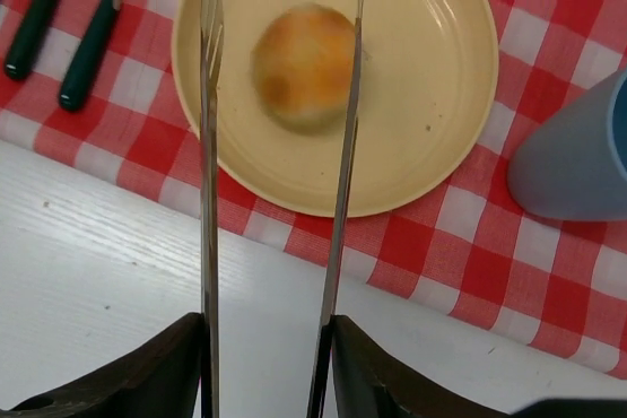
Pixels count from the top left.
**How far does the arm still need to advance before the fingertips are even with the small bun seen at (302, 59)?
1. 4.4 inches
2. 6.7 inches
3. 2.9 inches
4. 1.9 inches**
2. 6.7 inches

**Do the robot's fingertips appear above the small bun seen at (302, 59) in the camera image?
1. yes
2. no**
2. no

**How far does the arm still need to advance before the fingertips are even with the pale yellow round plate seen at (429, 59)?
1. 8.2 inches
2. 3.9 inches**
1. 8.2 inches

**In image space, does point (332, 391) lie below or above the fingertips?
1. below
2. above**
1. below

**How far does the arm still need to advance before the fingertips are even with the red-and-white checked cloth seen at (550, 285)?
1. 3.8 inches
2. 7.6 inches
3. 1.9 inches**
1. 3.8 inches

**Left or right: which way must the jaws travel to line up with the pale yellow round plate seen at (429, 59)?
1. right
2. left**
1. right

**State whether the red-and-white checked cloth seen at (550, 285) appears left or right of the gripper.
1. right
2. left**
1. right

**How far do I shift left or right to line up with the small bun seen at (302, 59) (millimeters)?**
15 millimeters to the right.

